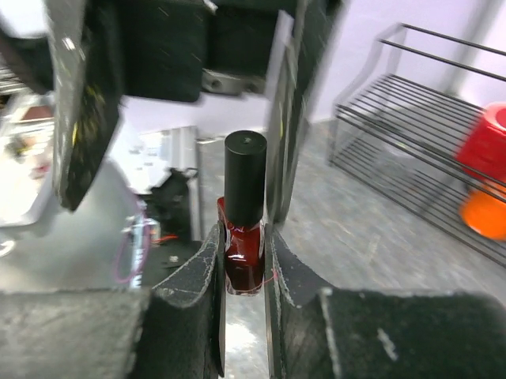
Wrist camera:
**Question:** A box must be placed so both the black cap seen at (x=245, y=145) and the orange cup seen at (x=484, y=212) are to its left in the image. Which one should it sit just beside, the orange cup seen at (x=484, y=212) or the black cap seen at (x=245, y=145)?
**Answer:** the orange cup

**Question:** If a cover slid in from the right edge of the image, would the orange cup seen at (x=484, y=212) be hidden after or before the dark red polish bottle seen at (x=241, y=204)?
**Answer:** before

**Question:** Which of the black cap seen at (x=245, y=145) or the orange cup seen at (x=484, y=212) survives longer if the picture is cropped downward from its top?
**Answer:** the orange cup

